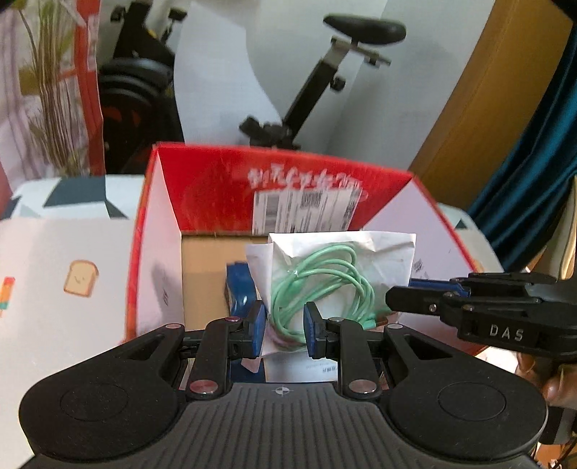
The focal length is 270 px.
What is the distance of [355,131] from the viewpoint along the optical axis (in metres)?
0.971

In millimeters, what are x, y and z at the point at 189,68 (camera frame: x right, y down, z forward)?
(-253, -467, 581)

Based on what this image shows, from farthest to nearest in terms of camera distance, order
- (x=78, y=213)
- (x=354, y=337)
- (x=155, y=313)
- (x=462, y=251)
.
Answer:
(x=78, y=213) > (x=462, y=251) > (x=155, y=313) > (x=354, y=337)

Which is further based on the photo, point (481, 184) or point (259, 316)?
point (481, 184)

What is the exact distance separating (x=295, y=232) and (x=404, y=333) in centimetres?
25.3

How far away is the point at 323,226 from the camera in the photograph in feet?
1.103

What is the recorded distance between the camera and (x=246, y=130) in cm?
62.5

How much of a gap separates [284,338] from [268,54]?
99.6 cm

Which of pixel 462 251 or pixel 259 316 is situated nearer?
pixel 259 316

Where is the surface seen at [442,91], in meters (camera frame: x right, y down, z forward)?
(0.418, -0.398, 0.536)

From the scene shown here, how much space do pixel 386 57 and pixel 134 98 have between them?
832mm

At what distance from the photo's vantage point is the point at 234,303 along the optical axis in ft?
0.727

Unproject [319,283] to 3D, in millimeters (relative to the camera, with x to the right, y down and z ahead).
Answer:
(21, 24, 158)

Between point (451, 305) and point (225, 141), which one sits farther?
point (225, 141)

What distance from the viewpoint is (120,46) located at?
0.480 metres

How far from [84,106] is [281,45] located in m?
0.705

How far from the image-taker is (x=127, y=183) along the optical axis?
343 mm

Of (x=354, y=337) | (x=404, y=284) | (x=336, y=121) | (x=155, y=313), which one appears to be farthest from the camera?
(x=336, y=121)

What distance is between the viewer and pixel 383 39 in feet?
1.756

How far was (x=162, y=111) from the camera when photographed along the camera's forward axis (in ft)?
2.136

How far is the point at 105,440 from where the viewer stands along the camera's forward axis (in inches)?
1.32

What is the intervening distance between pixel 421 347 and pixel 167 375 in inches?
3.16
